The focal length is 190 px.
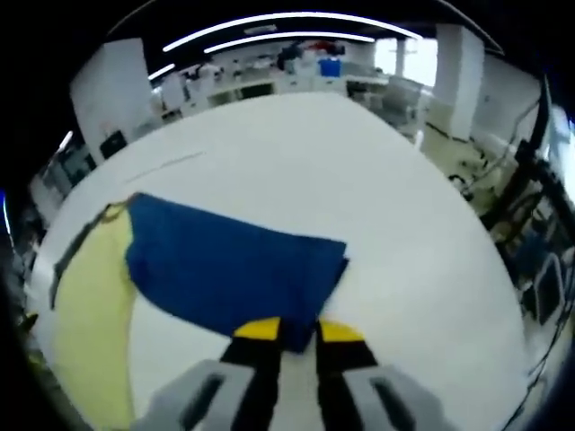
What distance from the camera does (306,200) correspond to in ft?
0.73

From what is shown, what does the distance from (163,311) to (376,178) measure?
12.18 inches

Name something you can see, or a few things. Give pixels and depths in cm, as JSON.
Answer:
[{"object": "blue sleeve", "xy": [229, 269], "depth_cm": 16.2}]

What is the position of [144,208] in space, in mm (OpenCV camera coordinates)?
(-253, -37, 242)

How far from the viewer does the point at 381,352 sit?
0.11 m

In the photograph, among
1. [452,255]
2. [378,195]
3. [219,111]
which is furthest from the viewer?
[219,111]

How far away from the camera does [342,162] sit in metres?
0.27

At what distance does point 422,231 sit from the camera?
0.584ft

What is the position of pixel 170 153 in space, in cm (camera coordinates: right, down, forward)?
(-34.0, -21.0, 40.3)

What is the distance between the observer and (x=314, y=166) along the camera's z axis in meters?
0.27

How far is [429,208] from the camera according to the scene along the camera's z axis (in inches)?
7.83

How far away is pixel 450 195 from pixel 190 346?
375 millimetres

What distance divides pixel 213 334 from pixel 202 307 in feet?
0.08

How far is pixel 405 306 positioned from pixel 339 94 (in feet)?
2.93

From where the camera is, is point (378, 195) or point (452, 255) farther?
point (378, 195)

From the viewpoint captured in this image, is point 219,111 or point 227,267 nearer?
point 227,267

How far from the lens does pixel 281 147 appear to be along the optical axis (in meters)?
0.32

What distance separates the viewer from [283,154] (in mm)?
302
